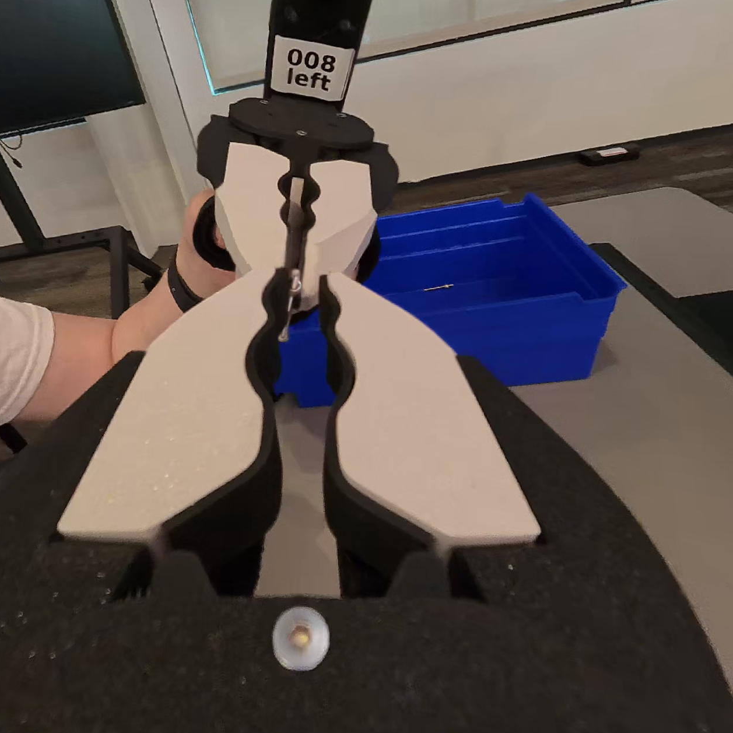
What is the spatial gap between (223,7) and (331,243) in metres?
2.888

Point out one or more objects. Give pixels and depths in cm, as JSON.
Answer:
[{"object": "loose screw", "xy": [438, 287], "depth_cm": 59.9}]

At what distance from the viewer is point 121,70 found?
4.135 feet

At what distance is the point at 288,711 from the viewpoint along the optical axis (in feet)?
0.155

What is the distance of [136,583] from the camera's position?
0.059 metres

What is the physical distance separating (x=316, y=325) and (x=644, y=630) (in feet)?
1.240

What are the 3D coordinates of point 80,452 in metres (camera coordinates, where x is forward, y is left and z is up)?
(0.069, 0.044, -0.013)

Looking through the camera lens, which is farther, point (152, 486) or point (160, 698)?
point (152, 486)

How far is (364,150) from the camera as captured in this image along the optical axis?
8.48 inches

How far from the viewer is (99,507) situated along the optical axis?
0.063 meters

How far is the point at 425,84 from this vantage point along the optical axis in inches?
99.23

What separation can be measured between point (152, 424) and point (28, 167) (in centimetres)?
338.9

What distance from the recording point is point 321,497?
0.389 metres

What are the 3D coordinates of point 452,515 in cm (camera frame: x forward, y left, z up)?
(7.0, -1.1, -2.0)

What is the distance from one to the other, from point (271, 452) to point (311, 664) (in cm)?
3.0

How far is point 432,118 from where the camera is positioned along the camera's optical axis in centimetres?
263.8
